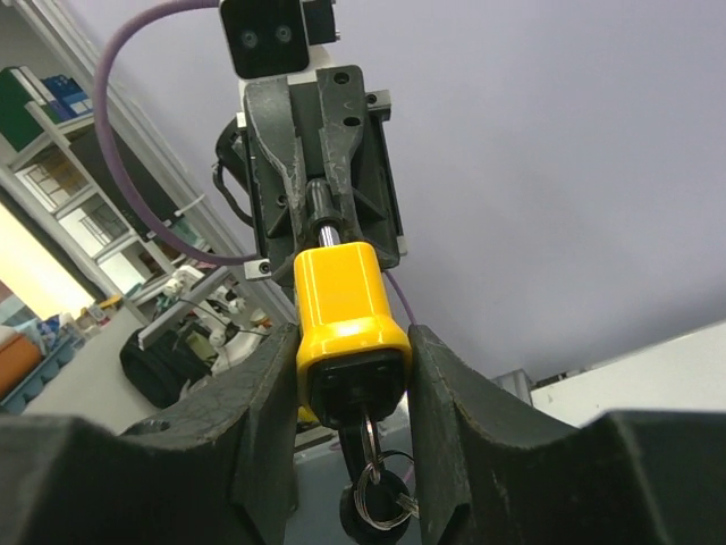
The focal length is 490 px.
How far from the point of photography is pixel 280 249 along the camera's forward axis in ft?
0.73

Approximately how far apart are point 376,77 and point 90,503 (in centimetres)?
64.9

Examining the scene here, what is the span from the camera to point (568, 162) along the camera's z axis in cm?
65.3

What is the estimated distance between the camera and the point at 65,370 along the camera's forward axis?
2.21 metres

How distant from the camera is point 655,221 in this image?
0.68 meters

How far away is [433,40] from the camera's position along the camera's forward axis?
0.60m

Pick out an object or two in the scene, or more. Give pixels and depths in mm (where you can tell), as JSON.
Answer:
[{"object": "shackle", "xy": [321, 234], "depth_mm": 153}, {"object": "ring", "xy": [378, 500]}]

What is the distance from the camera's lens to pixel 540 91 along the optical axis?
61.2 cm

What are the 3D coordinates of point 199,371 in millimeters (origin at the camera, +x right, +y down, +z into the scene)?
(-824, 500, 2480)

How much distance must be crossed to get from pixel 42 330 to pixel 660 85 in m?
2.54

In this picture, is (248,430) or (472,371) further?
(472,371)

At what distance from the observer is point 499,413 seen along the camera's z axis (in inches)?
3.11

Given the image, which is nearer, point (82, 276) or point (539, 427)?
point (539, 427)

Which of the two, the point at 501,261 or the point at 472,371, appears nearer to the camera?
the point at 472,371

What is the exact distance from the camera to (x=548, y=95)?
0.61 metres

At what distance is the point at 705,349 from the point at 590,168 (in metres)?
0.30

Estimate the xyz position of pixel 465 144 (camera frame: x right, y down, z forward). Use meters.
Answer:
(0.138, -0.171, 0.658)

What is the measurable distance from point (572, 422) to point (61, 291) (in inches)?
104.28
